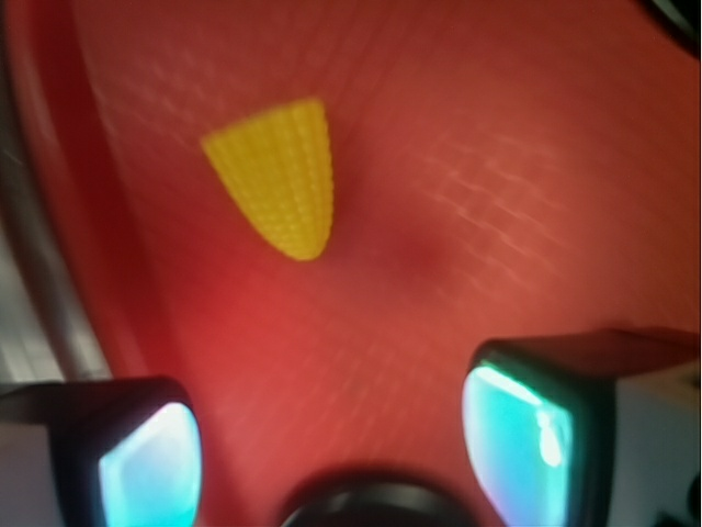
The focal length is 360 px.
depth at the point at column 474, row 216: 112 millimeters
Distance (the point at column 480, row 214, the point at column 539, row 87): 42 millimeters
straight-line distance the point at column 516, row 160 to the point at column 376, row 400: 90 millimeters
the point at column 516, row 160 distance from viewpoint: 108 millimeters
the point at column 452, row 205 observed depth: 112 millimeters
